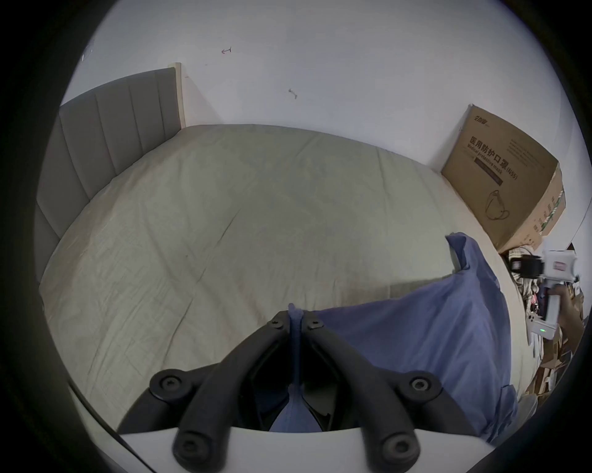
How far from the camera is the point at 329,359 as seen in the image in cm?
6.2

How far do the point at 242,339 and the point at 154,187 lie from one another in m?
0.414

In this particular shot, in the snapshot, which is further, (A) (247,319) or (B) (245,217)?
(B) (245,217)

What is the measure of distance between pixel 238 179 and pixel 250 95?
59.5cm

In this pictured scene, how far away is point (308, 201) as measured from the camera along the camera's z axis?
0.348 metres

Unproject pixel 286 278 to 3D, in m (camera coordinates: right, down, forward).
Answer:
(-0.013, 0.057, 0.233)

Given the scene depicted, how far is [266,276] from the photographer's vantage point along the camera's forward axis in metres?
0.230

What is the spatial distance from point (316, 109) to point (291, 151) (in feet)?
1.223

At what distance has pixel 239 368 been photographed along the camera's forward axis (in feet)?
0.174

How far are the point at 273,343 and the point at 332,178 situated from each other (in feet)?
1.382

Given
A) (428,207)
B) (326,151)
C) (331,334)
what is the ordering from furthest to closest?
(326,151) → (428,207) → (331,334)

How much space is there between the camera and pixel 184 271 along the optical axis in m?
0.214

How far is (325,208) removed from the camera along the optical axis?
13.39 inches

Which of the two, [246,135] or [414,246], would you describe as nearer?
[414,246]

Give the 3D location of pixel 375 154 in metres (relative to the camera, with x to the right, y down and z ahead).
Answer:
(0.330, -0.349, 0.635)

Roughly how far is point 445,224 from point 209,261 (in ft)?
1.930

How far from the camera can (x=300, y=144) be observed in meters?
0.566

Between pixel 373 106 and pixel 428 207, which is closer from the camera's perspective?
pixel 428 207

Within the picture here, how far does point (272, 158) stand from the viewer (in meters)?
0.463

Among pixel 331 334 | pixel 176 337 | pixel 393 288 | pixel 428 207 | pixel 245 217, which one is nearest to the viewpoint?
pixel 331 334

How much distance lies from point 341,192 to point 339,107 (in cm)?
56.6

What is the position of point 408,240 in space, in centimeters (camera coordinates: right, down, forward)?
(23.3, 0.7, 31.7)

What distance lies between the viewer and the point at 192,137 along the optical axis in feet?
1.874
